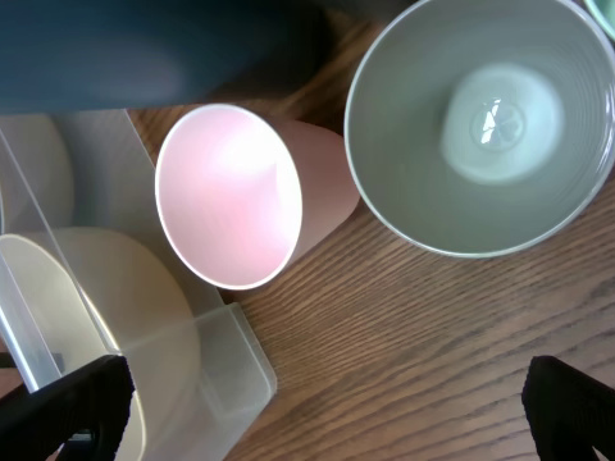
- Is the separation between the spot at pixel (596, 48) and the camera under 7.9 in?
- yes
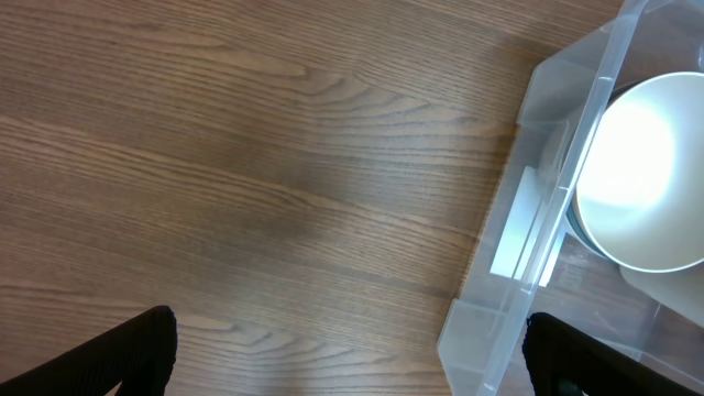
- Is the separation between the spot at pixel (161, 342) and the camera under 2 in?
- no
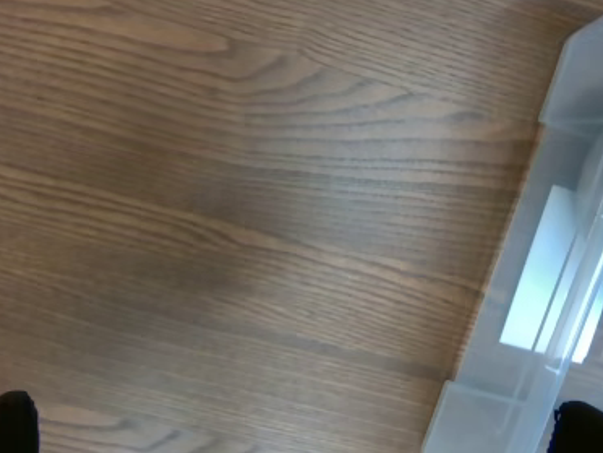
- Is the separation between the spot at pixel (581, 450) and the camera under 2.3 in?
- no
